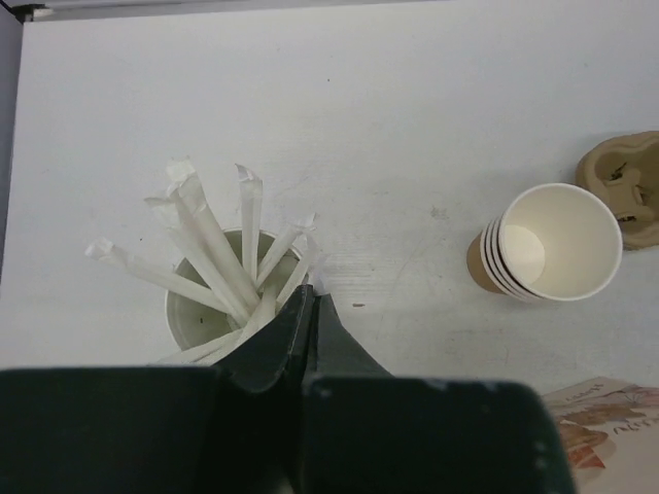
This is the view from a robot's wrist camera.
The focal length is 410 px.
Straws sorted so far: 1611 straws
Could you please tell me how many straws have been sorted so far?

1611 straws

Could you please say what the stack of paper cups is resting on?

The stack of paper cups is resting on a white tabletop.

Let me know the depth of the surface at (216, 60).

About 0.484 m.

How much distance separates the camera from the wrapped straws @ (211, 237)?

About 0.269 m.

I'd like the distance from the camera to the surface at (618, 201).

About 0.416 m.

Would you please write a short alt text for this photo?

A dark gripper reaches over a white table holding wrapped straws in a cup and a stack of paper cups.

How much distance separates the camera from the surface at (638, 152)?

About 0.387 m.

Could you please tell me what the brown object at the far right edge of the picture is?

A molded cardboard drink carrier

